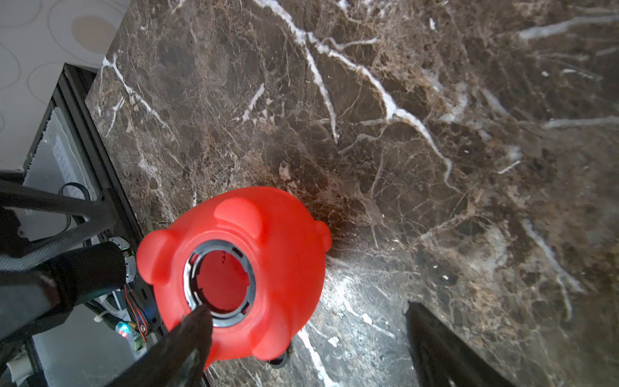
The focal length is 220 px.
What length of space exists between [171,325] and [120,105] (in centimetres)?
31.5

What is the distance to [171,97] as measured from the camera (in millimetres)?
260

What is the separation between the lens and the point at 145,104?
28.0 centimetres

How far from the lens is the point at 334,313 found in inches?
7.62

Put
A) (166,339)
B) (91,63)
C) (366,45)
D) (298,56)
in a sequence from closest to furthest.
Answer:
(166,339)
(366,45)
(298,56)
(91,63)

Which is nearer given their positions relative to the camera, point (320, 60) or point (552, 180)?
point (552, 180)

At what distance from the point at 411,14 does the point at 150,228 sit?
1.186 feet

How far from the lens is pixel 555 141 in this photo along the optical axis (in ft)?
0.42

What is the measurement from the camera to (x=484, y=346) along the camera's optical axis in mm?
150

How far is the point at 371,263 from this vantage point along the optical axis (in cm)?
17.8

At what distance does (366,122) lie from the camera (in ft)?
0.56

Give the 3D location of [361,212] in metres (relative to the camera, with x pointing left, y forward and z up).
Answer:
(-0.043, 0.178, -0.015)

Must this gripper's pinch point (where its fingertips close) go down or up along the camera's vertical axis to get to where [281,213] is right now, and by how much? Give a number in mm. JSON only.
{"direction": "up", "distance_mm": 39}

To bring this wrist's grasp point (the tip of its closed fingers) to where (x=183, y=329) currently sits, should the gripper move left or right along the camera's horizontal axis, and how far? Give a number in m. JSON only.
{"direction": "left", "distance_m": 0.045}

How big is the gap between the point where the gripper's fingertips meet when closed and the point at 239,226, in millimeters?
52

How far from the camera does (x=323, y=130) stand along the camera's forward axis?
18.6 cm

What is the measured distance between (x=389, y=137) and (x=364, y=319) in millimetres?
141

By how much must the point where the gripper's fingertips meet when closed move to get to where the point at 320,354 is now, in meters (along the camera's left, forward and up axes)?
(-0.011, 0.107, -0.091)

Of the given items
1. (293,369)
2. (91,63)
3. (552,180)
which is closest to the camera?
(552,180)

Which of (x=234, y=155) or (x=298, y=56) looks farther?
(x=234, y=155)

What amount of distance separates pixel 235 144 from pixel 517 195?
23.2cm

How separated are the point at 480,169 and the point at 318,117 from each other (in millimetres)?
123

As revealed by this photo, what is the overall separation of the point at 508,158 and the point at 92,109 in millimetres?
508

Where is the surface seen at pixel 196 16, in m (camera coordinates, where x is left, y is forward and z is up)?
(0.122, 0.235, 0.178)

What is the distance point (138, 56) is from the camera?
279mm

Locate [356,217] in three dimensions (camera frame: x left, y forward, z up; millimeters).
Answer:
(-40, 180, -19)

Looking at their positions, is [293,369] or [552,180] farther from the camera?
[293,369]
